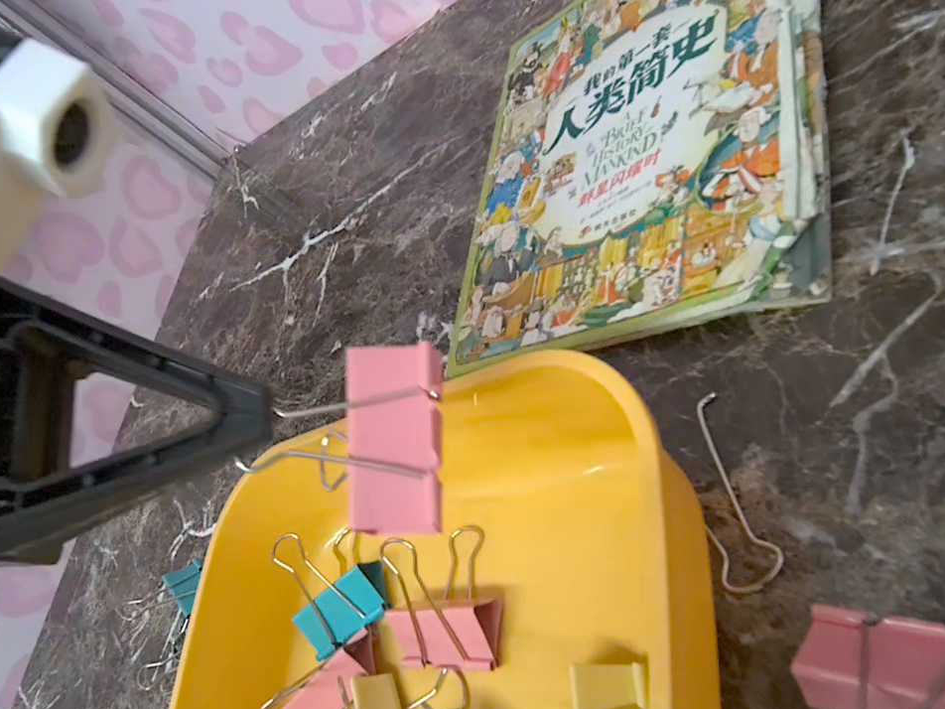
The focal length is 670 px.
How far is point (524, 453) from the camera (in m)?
0.282
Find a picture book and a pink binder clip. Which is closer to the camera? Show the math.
Picture book: pixel (644, 151), depth ≈ 31.9 cm
Pink binder clip: pixel (393, 439), depth ≈ 19.6 cm
Comparison: 19.6 < 31.9
Closer to the camera: pink binder clip
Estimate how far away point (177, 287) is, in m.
0.757
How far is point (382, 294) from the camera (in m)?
0.449
